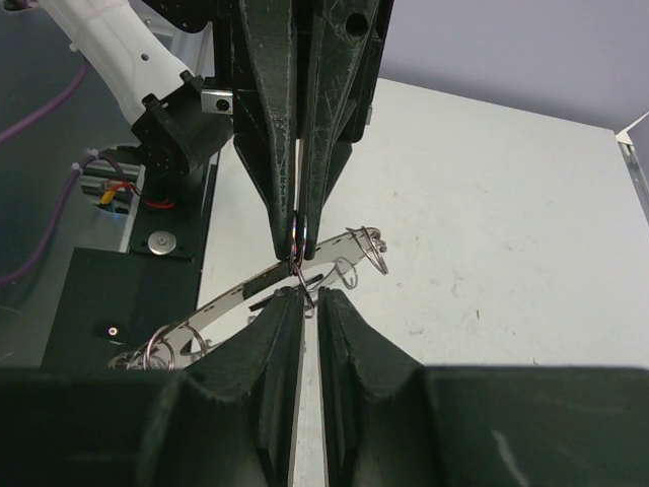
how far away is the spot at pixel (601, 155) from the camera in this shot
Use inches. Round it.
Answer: Roughly 31 in
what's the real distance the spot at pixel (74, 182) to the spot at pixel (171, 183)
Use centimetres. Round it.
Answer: Roughly 11 cm
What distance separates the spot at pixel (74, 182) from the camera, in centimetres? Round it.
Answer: Roughly 49 cm
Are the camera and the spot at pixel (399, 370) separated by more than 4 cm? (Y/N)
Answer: Y
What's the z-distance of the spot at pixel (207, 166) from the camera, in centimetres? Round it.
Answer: Roughly 55 cm
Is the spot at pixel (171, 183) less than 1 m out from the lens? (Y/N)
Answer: Y
